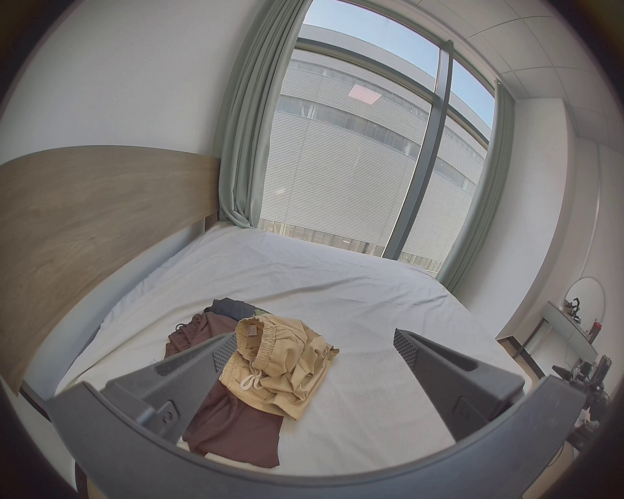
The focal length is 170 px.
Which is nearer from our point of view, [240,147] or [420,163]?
[240,147]

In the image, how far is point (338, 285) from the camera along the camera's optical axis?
2.849ft

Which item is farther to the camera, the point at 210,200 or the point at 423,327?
the point at 210,200

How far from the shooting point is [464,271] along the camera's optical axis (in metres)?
1.547

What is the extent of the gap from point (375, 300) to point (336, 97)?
1514 mm

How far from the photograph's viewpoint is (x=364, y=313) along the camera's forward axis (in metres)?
0.702

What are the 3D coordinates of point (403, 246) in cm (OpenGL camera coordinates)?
(87.9, 3.2, -150.5)

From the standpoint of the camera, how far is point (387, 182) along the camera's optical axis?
138.5 centimetres

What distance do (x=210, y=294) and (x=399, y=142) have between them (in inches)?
69.16

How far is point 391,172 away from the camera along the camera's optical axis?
1.350m

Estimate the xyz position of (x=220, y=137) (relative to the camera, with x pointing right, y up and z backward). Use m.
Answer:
(-0.616, 0.754, -0.924)

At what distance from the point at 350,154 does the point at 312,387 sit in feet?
4.880

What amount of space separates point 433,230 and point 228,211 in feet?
6.175

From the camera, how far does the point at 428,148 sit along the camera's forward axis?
1197 mm

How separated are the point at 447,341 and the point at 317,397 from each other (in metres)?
0.703

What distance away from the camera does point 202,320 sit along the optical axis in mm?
397

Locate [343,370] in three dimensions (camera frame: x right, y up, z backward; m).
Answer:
(0.095, -0.367, -0.436)

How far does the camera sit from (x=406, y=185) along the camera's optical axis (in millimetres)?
1407

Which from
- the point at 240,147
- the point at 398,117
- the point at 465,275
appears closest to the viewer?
the point at 240,147

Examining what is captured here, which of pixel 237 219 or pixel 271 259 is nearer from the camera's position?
pixel 271 259

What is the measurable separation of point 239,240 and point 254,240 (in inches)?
4.12

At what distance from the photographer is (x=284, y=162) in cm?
123.0

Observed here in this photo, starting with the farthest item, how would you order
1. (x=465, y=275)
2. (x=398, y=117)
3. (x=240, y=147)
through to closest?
(x=465, y=275)
(x=398, y=117)
(x=240, y=147)
